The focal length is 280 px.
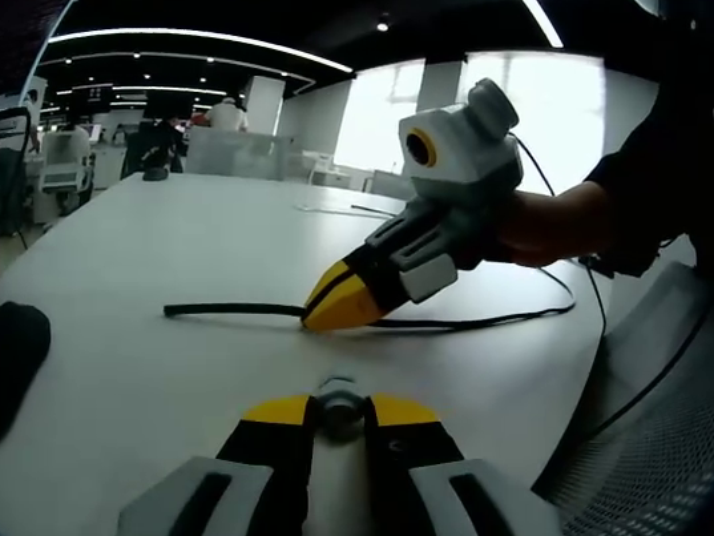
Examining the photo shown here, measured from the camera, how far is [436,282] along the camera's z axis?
0.159 metres

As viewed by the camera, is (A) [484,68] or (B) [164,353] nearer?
(B) [164,353]

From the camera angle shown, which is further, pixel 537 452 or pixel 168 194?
pixel 168 194

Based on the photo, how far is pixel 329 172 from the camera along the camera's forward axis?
3.838 m

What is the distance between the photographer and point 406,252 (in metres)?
0.172

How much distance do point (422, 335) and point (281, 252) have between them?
192mm

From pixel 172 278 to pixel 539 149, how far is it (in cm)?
287.8

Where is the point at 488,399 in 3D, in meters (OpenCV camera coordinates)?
(0.087, 0.085, 0.154)

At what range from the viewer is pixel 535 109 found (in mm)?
2015

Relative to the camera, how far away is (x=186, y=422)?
93 millimetres

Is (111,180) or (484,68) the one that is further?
(111,180)

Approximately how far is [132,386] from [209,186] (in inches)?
29.44

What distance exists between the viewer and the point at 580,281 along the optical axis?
68.4 centimetres

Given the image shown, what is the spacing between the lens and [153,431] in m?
0.080

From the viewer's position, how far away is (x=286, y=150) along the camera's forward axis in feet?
3.854

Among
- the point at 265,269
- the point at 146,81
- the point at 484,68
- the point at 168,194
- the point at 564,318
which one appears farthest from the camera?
the point at 146,81

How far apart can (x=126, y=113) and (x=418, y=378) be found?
8.113m

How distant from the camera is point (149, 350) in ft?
0.402

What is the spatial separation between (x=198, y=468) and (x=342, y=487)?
2.51 inches

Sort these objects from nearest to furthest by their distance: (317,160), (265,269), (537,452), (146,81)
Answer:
(537,452) → (265,269) → (317,160) → (146,81)

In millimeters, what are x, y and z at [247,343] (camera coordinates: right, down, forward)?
(-66, 47, 158)

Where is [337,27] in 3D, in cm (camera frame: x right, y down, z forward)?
(-22.6, -369.7, 313.4)

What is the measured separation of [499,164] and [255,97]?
22.708 feet
